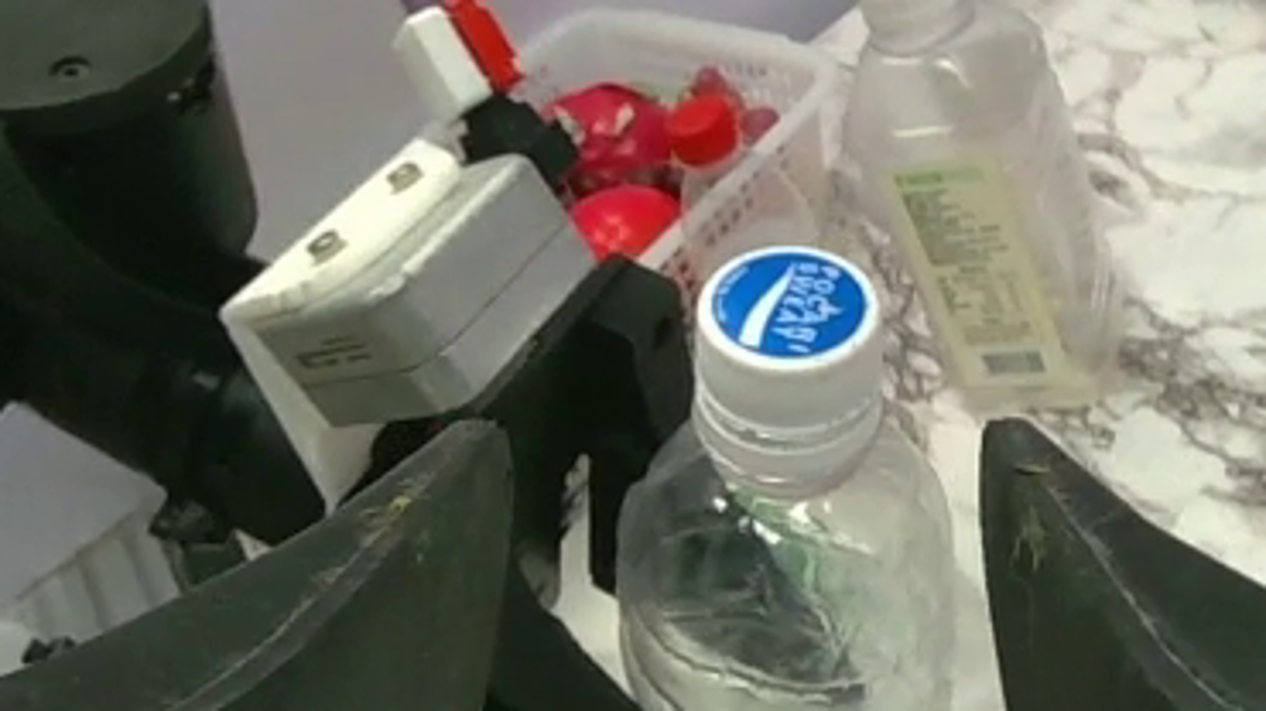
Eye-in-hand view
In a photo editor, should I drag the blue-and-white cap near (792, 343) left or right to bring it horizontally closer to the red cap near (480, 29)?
Left.
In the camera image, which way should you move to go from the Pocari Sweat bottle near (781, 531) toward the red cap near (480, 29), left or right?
Left.
